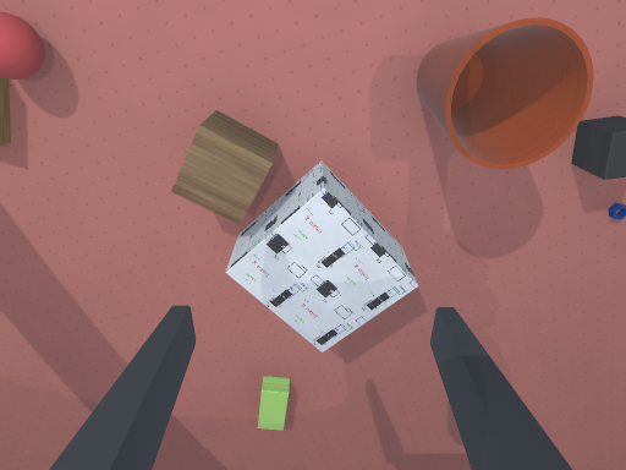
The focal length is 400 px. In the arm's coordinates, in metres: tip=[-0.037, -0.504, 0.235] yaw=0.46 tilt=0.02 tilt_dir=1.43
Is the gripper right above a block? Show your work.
Block: at (225, 167)
Where the gripper would land: (311, 147)
Offset right in the image ≈ -0.061 m
Offset up in the image ≈ 0.000 m
Image right, in the arm's axes = (cos(yaw), sin(yaw)) = (cos(0.46), sin(0.46)) = (0.896, 0.444)
Image up, in the arm's axes = (-sin(yaw), cos(yaw)) = (-0.444, 0.896)
Move = offset right × image right + offset up × image up = -0.061 × (0.896, 0.444) + 0.000 × (-0.444, 0.896) = (-0.055, -0.027) m
Target = tip + move = (-0.037, -0.504) + (-0.055, -0.027) = (-0.092, -0.531) m
Length of the move = √((-0.055)² + (-0.027)²) = 0.061 m
Lined up (within 0.02 m)? 0.061 ≥ 0.02, so no
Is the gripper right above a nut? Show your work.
Nut: at (615, 209)
Where the gripper would land: (311, 147)
Offset right in the image ≈ 0.269 m
Offset up in the image ≈ -0.053 m
Image right, in the arm's axes = (cos(yaw), sin(yaw)) = (cos(0.46), sin(0.46)) = (0.896, 0.444)
Image up, in the arm's axes = (-sin(yaw), cos(yaw)) = (-0.444, 0.896)
Move = offset right × image right + offset up × image up = 0.269 × (0.896, 0.444) + (-0.053) × (-0.444, 0.896) = (0.265, 0.072) m
Target = tip + move = (-0.037, -0.504) + (0.265, 0.072) = (0.228, -0.432) m
Length of the move = √(0.265² + 0.072²) = 0.275 m
Lined up (within 0.02 m)? 0.275 ≥ 0.02, so no
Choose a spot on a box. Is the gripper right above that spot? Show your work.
Box: at (320, 260)
Where the gripper would land: (311, 147)
Offset right in the image ≈ 0.007 m
Offset up in the image ≈ -0.068 m
Image right, in the arm's axes = (cos(yaw), sin(yaw)) = (cos(0.46), sin(0.46)) = (0.896, 0.444)
Image up, in the arm's axes = (-sin(yaw), cos(yaw)) = (-0.444, 0.896)
Move = offset right × image right + offset up × image up = 0.007 × (0.896, 0.444) + (-0.068) × (-0.444, 0.896) = (0.036, -0.058) m
Target = tip + move = (-0.037, -0.504) + (0.036, -0.058) = (-0.001, -0.562) m
Length of the move = √(0.036² + (-0.058)²) = 0.068 m
Lined up (within 0.02 m)? 0.068 ≥ 0.02, so no
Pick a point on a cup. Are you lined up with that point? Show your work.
Cup: at (509, 91)
Where the gripper would land: (311, 147)
Offset right in the image ≈ 0.134 m
Offset up in the image ≈ 0.051 m
Image right, in the arm's axes = (cos(yaw), sin(yaw)) = (cos(0.46), sin(0.46)) = (0.896, 0.444)
Image up, in the arm's axes = (-sin(yaw), cos(yaw)) = (-0.444, 0.896)
Move = offset right × image right + offset up × image up = 0.134 × (0.896, 0.444) + 0.051 × (-0.444, 0.896) = (0.097, 0.105) m
Target = tip + move = (-0.037, -0.504) + (0.097, 0.105) = (0.060, -0.399) m
Length of the move = √(0.097² + 0.105²) = 0.143 m
Lined up (within 0.02 m)? 0.143 ≥ 0.02, so no
